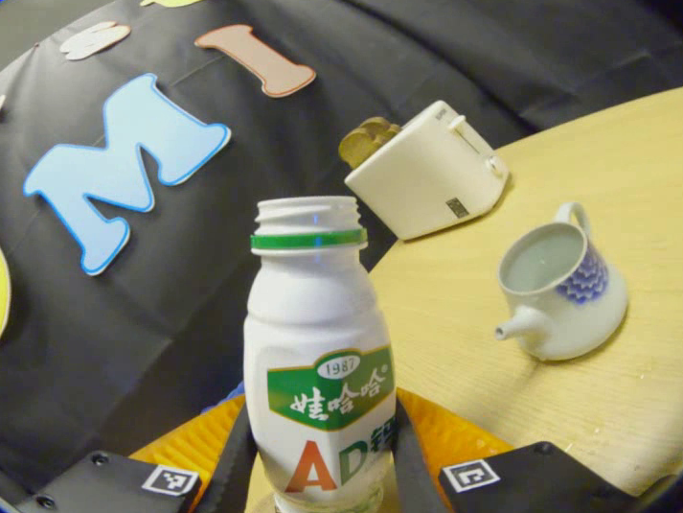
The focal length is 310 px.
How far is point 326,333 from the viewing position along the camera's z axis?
92 millimetres

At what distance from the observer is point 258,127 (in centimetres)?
51.4

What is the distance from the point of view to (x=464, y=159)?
13.48 inches

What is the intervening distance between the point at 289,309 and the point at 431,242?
1.401ft

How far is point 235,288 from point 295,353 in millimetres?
444

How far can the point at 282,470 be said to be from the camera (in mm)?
96

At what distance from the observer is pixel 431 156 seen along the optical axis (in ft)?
1.132

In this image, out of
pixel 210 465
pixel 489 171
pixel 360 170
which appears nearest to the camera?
pixel 210 465

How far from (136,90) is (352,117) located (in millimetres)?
463

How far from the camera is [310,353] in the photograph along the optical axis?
8.9 centimetres

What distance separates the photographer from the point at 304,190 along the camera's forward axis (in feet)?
1.785

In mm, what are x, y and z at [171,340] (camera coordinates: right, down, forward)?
(-292, 167, 455)

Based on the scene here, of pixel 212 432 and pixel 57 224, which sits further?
pixel 57 224

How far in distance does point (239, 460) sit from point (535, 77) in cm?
71.0

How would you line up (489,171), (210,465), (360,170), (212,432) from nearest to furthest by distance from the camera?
1. (210,465)
2. (212,432)
3. (489,171)
4. (360,170)

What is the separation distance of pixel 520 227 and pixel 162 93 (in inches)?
26.15

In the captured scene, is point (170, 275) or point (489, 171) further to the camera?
point (170, 275)

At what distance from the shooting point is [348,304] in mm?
96

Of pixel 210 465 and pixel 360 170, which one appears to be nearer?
pixel 210 465

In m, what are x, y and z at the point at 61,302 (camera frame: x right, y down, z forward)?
(-0.515, 0.096, 0.384)

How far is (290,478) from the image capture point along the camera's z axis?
9.5 cm

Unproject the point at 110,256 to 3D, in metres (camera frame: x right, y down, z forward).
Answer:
(-0.398, -0.002, 0.421)

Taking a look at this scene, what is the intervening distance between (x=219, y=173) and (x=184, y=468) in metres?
0.519
